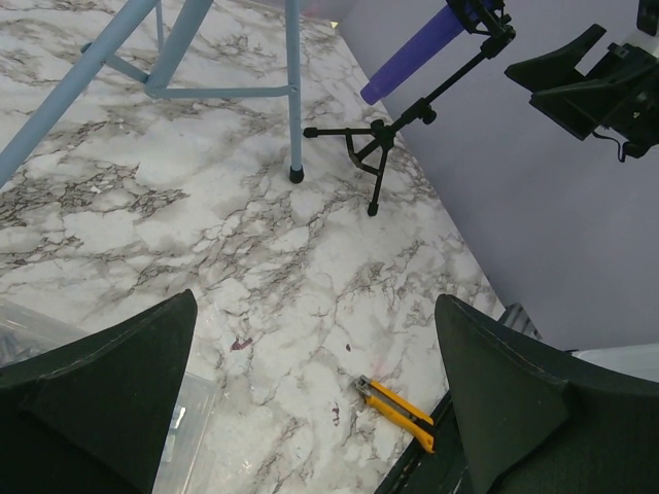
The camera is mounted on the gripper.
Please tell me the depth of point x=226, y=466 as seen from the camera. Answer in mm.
It's roughly 342 mm from the lens.
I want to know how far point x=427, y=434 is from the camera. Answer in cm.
49.7 cm, roughly.
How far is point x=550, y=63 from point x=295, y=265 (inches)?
Around 16.5 in, point to point.
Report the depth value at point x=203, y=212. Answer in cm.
Depth: 44.0 cm.
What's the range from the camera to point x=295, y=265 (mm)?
Somewhere near 496 mm.
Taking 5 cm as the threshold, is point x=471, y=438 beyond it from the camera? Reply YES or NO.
YES
